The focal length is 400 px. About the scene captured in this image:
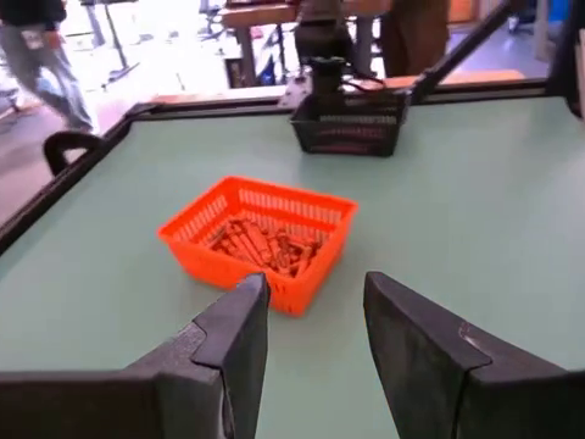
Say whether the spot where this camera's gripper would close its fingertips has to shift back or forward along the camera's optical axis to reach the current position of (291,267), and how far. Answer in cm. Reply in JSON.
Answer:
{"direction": "forward", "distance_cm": 26.0}

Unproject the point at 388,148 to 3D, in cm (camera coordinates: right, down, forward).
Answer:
(12.7, -9.5, 53.3)

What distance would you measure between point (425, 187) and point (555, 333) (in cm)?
22.2

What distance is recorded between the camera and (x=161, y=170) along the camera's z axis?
0.598 meters

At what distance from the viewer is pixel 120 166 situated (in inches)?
24.80

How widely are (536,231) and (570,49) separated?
411mm

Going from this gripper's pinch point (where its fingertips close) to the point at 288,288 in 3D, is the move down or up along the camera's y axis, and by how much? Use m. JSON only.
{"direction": "down", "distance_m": 0.033}

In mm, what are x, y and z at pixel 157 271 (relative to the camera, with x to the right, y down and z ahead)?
(-141, 54, 407)

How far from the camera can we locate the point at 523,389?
4.7 centimetres

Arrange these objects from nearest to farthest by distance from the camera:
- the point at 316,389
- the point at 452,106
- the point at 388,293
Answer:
the point at 388,293 < the point at 316,389 < the point at 452,106

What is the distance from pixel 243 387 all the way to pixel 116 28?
14.124 feet

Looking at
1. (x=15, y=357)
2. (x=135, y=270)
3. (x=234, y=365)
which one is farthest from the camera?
(x=135, y=270)

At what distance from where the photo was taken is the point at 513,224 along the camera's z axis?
0.403 metres

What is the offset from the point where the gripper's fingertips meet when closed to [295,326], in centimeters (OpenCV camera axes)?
(-0.4, 6.9, 22.1)

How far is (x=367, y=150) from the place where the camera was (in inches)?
21.37

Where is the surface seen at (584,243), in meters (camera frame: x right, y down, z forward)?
(0.269, 0.022, 0.370)

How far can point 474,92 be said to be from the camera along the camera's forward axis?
0.699 m

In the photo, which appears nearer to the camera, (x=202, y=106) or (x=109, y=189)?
(x=109, y=189)

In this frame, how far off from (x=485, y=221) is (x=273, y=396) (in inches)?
11.06

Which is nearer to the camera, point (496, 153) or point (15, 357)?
point (15, 357)

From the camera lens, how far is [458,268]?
1.189 feet

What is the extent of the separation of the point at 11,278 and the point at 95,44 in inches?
152.65

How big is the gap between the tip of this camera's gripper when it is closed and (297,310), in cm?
22.0

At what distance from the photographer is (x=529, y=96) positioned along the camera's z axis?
0.659 metres

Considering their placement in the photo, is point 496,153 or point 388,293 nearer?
point 388,293

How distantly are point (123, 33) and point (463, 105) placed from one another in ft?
12.674

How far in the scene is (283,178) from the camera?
0.533m
